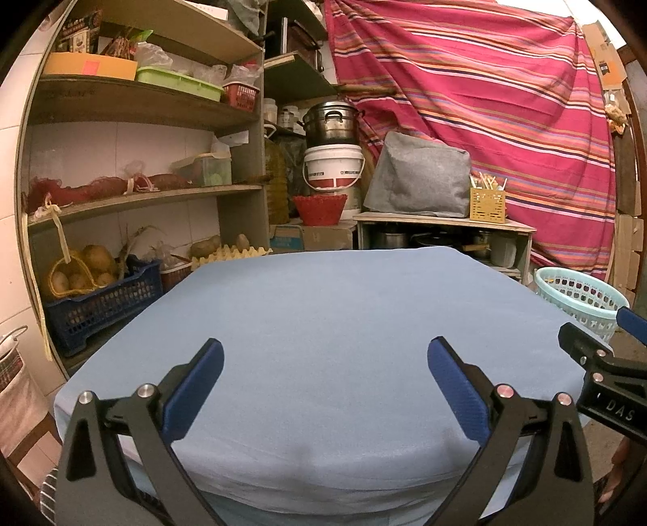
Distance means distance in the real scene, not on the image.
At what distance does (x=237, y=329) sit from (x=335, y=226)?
0.72 metres

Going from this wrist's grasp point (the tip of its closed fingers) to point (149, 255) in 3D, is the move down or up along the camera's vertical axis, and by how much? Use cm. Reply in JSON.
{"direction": "up", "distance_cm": 6.6}

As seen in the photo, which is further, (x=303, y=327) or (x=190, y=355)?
(x=303, y=327)

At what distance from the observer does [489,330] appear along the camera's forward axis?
262 mm

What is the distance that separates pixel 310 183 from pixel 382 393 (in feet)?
3.73

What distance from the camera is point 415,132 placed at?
110.0 cm

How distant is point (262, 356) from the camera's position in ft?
0.85

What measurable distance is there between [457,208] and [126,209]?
1204mm

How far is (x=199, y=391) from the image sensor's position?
0.08m

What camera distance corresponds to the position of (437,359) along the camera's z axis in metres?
0.10

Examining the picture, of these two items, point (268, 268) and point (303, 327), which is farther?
point (268, 268)

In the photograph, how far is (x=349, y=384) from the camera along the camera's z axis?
8.34 inches

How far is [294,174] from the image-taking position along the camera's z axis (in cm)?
127.3

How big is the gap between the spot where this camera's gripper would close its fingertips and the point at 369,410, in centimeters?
10.4

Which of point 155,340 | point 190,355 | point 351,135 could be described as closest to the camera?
point 190,355

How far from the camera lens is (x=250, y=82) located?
0.72 metres

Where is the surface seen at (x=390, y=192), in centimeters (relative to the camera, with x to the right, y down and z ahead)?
(30.9, -33.9, 109.6)

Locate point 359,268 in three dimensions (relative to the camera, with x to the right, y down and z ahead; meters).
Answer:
(0.077, 0.006, 0.536)

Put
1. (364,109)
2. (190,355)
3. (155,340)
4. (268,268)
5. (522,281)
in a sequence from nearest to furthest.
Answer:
(190,355)
(155,340)
(268,268)
(522,281)
(364,109)

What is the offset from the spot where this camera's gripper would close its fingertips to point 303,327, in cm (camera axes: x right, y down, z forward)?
(-2.7, 4.5, 18.7)

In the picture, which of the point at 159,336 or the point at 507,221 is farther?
the point at 507,221

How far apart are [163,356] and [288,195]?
1.15 m

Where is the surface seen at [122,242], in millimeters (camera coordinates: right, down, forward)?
(-650, -76, 607)

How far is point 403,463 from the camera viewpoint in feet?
0.41

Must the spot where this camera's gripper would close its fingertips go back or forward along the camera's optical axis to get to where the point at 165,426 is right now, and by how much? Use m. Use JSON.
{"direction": "back", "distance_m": 0.077}

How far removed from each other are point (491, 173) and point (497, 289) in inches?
38.33

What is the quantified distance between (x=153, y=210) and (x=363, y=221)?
81.1cm
